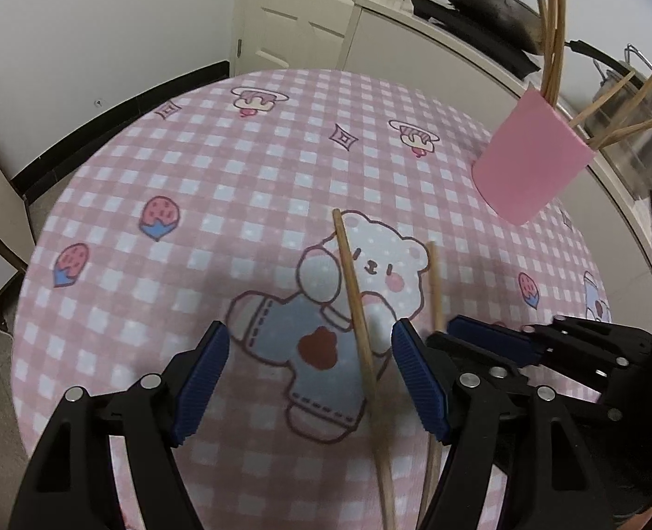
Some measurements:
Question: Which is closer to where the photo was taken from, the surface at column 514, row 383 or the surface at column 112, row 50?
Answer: The surface at column 514, row 383

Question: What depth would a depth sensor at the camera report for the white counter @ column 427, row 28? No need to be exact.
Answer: 33 cm

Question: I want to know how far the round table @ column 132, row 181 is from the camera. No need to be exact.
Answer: 15 cm

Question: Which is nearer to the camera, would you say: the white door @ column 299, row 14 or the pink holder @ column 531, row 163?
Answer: The pink holder

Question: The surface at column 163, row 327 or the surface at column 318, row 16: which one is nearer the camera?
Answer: The surface at column 163, row 327

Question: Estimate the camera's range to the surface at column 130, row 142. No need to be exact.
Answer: 16 cm

